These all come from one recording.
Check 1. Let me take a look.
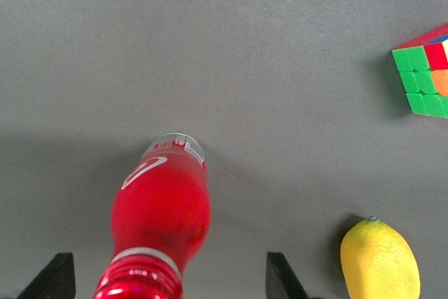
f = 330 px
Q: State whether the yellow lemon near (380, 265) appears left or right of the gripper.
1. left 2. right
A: 2. right
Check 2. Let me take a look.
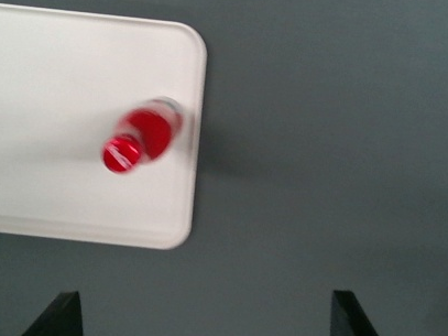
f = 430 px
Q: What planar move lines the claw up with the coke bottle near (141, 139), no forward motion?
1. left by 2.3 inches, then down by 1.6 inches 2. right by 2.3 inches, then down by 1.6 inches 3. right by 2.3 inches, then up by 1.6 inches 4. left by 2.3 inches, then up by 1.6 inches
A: 4. left by 2.3 inches, then up by 1.6 inches
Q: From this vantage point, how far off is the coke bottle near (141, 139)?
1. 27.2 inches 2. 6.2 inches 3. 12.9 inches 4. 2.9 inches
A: 3. 12.9 inches
